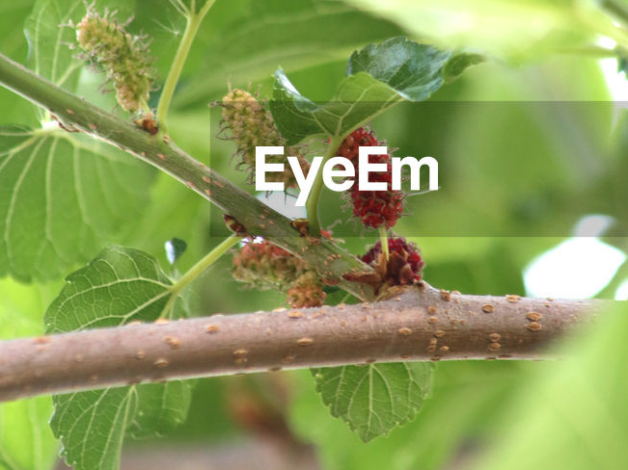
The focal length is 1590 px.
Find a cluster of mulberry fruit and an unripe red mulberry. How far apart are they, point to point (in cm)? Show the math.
Cluster of mulberry fruit: at (119, 58), depth ≈ 32.1 cm
Unripe red mulberry: at (380, 194), depth ≈ 32.3 cm
Offset in the image plane ≈ 6.0 cm
Depth offset = 32.3 − 32.1 = 0.2 cm
Straight-line distance = √(offset in the image plane² + depth offset²) = √(6.0² + 0.2²) = 6.0 cm
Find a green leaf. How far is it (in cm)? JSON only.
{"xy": [112, 406], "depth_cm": 32.9}
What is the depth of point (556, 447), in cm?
21.1
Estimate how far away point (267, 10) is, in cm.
34.7
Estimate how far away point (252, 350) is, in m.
0.283
